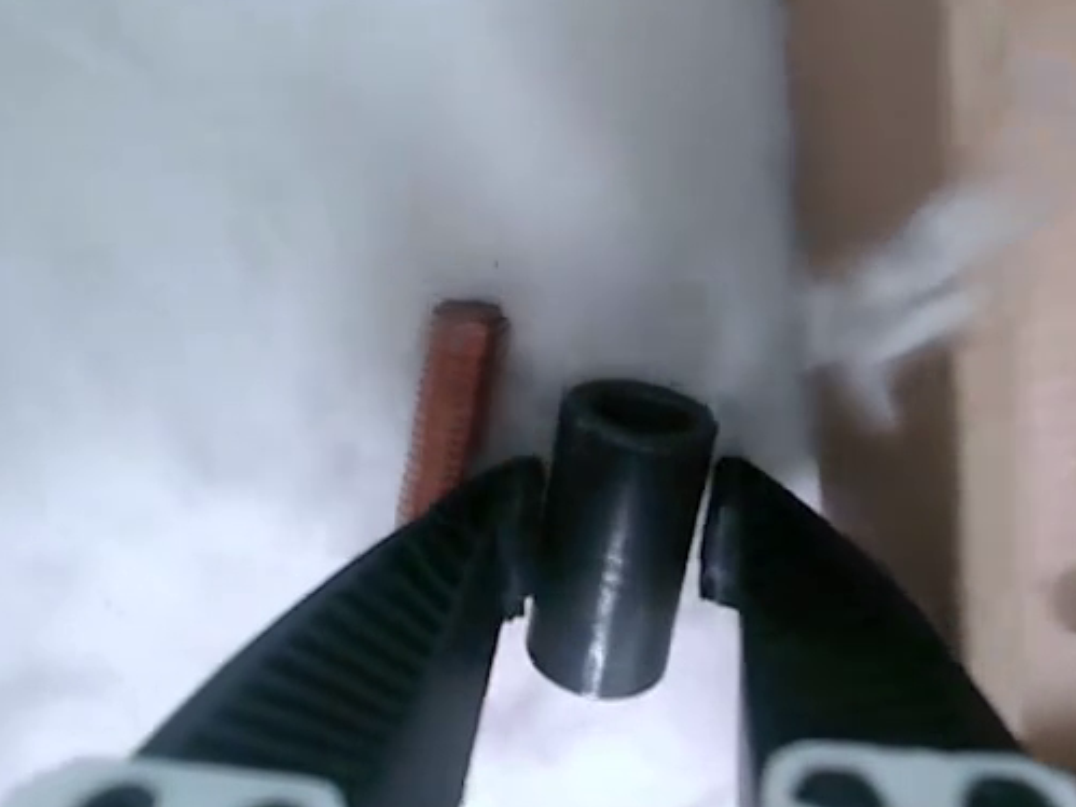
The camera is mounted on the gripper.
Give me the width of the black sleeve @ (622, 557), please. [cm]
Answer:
About 1.8 centimeters
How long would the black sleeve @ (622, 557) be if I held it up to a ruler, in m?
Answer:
About 0.040 meters
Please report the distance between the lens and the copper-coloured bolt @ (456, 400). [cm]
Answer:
About 11.5 centimeters
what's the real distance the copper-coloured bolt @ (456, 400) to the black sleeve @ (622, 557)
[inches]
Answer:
About 1.1 inches
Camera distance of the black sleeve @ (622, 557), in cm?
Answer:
About 11.5 centimeters
